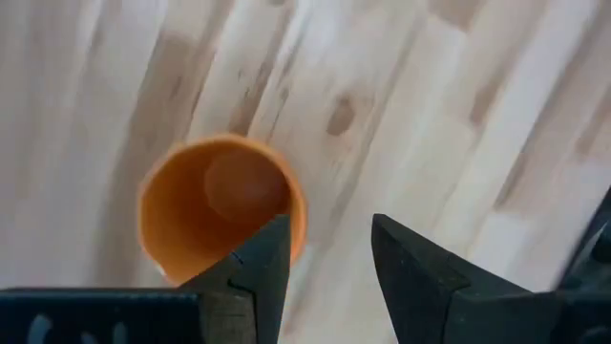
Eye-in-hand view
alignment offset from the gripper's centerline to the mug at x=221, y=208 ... left 0.082 m; down 0.059 m
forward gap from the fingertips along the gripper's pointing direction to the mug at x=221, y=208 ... 0.134 m
